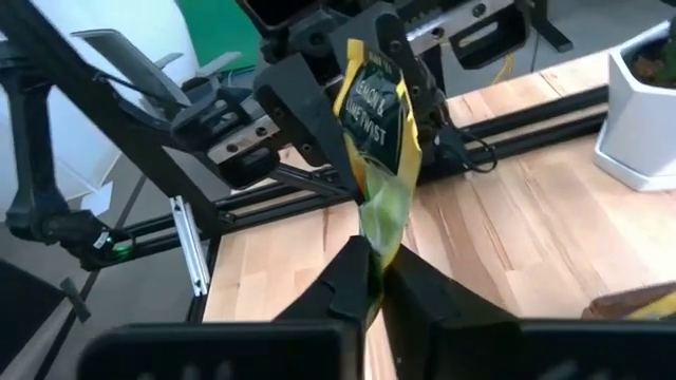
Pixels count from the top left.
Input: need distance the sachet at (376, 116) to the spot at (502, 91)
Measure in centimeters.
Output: 60 cm
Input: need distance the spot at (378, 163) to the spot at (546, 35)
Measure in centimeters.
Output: 259 cm
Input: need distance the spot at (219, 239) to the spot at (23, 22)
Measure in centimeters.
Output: 37 cm
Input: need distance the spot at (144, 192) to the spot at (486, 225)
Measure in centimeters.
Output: 260 cm
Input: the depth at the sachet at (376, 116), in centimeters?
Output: 10 cm
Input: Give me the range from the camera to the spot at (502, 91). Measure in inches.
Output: 24 in
